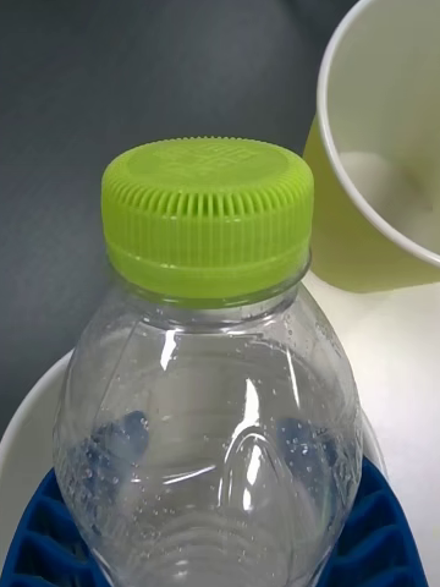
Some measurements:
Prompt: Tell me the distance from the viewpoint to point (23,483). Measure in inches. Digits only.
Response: 10.5

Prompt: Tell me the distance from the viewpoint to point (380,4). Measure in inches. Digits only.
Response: 12.1

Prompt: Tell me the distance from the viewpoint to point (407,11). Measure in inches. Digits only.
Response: 12.9

